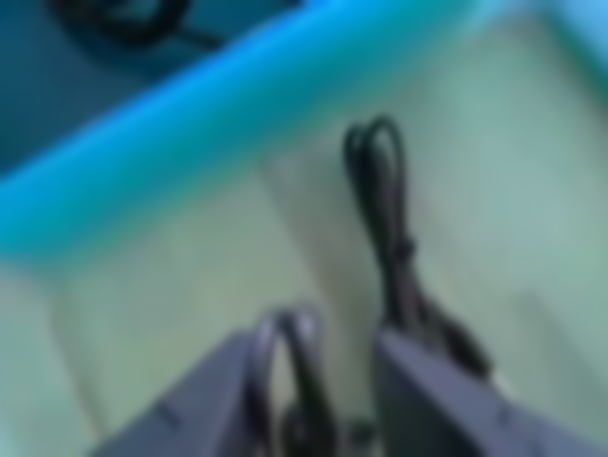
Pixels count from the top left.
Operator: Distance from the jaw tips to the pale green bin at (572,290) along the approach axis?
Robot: About 0.100 meters
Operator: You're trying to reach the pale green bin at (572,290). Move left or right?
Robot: Right
